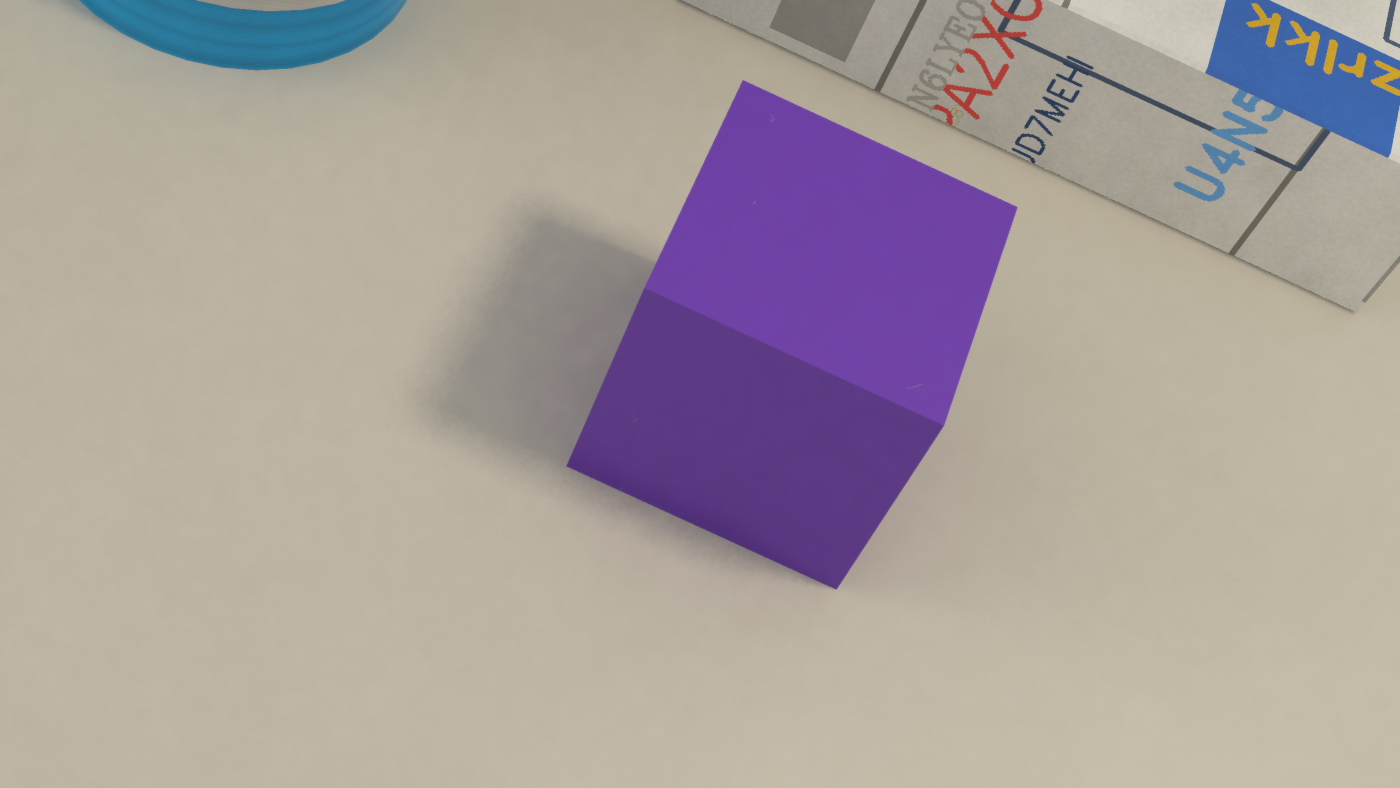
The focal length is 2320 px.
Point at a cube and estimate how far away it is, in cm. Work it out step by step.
Location: (796, 337)
Edges: (712, 532), (890, 148)
Span in the image = √((890 − 712)² + (532 − 148)²) = 423 px
Physical span ≈ 6.8 cm
Distance from the camera = focal length × physical span / span in the image = 2320 × 6.8 / 423 = 37.3 cm
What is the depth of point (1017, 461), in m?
0.402
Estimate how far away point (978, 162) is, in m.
0.442
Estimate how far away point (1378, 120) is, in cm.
42.1
